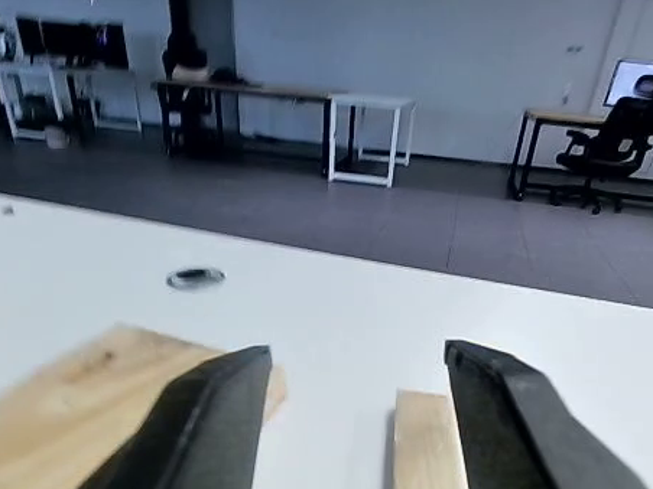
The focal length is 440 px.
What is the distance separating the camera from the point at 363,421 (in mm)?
247

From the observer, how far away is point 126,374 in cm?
26.1

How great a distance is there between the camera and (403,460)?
207 millimetres

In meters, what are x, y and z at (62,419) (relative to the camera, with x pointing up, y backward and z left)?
(-0.090, -0.231, 0.135)

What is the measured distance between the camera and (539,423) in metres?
0.059

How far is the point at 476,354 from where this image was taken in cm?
8.3

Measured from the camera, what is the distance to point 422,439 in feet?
0.719

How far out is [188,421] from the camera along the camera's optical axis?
65 millimetres

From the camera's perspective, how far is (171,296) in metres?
0.382

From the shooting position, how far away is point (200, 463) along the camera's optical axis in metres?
0.062

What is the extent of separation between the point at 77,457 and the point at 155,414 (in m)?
0.181

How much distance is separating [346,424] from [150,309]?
197 millimetres

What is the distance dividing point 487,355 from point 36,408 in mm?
252

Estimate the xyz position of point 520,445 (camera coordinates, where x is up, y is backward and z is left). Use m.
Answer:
(-0.029, -0.057, -0.028)

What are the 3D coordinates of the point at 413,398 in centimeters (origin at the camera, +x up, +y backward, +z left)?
(-9.2, -24.9, -5.2)
